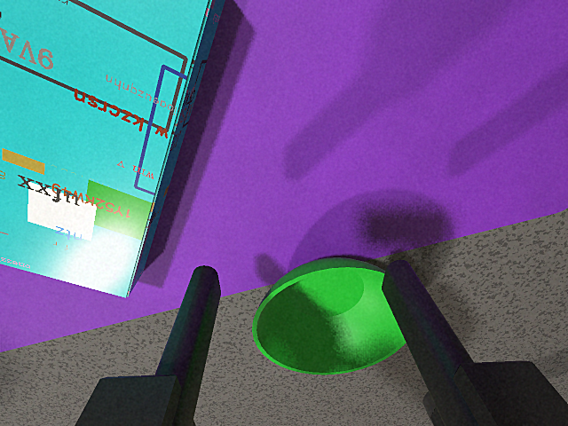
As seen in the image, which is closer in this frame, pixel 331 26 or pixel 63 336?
pixel 331 26

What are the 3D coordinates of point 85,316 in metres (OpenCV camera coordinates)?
(-0.161, 0.084, 0.215)

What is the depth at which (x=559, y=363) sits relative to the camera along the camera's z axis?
275mm

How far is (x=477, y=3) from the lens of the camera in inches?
4.69

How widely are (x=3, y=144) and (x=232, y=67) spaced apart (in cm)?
10.9

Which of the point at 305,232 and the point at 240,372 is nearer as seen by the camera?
the point at 305,232

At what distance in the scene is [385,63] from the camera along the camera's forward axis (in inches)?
5.11

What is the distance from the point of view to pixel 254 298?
211 mm

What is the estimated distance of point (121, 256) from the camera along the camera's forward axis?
155mm

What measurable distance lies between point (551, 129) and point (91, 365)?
39.5cm

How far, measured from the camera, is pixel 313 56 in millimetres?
127

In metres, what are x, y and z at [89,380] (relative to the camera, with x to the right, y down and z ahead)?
(-0.192, 0.165, 0.262)

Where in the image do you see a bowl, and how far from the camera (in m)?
(327, 319), 0.219 m

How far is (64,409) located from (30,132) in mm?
329

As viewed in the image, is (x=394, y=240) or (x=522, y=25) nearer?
(x=522, y=25)

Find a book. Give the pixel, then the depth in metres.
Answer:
(93, 130), 0.118 metres

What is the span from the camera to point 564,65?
13.3 centimetres

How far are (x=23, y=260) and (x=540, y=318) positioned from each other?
39.4cm

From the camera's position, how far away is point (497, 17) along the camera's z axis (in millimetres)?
122
